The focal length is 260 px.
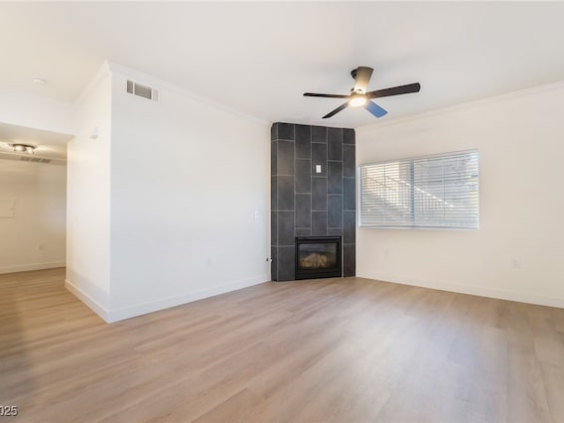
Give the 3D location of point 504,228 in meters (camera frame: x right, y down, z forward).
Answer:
(3.11, 0.24, 3.71)

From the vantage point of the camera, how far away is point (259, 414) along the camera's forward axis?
1563mm

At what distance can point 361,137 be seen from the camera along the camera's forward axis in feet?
16.6

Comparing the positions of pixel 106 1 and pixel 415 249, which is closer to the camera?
pixel 106 1

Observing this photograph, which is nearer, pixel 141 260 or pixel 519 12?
pixel 519 12

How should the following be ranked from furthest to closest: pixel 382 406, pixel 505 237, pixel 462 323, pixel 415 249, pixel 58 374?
pixel 415 249
pixel 505 237
pixel 462 323
pixel 58 374
pixel 382 406

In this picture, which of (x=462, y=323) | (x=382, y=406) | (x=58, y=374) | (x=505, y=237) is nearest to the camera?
(x=382, y=406)

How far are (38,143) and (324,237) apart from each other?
17.1 feet

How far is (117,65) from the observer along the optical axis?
114 inches

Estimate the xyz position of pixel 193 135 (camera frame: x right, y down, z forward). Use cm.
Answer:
(-124, -106, 366)

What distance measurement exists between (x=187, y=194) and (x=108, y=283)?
1390 millimetres

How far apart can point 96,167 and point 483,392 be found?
4283mm

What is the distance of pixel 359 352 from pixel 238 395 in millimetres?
1106

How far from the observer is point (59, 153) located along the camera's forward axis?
5.13 metres

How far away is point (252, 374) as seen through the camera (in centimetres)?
195

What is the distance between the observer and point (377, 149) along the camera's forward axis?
4.88 metres

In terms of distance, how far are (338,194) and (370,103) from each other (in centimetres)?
212

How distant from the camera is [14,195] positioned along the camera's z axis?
221 inches

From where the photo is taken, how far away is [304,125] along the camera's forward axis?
486 centimetres

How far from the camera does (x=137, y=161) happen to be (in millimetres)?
3105

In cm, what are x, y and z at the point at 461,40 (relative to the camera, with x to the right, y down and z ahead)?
(169, -161, 250)

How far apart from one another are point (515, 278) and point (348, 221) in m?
2.51

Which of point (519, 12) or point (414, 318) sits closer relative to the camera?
point (519, 12)
